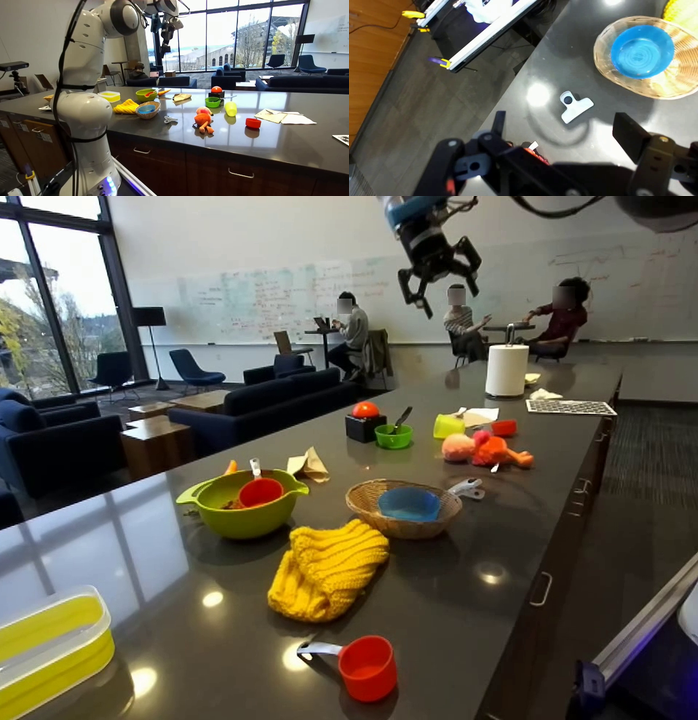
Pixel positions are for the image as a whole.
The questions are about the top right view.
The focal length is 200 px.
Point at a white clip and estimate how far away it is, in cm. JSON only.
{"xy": [575, 107], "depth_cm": 51.9}
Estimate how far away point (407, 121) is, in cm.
209.6
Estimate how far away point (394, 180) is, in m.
2.152
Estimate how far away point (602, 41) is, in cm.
47.4
